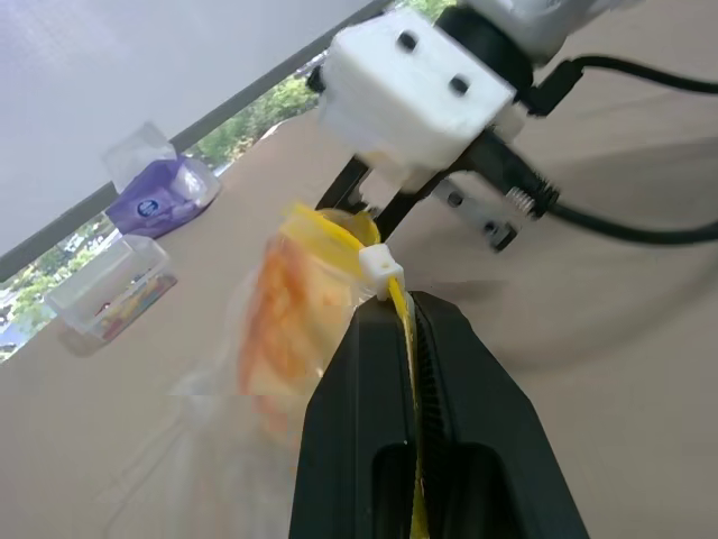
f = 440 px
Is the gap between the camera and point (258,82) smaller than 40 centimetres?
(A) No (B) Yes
(A) No
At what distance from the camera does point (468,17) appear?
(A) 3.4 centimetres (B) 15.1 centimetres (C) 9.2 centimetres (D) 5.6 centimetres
(B) 15.1 centimetres
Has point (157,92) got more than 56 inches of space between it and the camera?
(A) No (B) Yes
(A) No
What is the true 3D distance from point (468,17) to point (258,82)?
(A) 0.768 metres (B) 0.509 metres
(A) 0.768 metres
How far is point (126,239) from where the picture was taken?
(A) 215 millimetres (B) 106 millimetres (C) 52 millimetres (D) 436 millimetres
(D) 436 millimetres
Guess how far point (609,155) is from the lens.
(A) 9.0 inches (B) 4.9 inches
(A) 9.0 inches
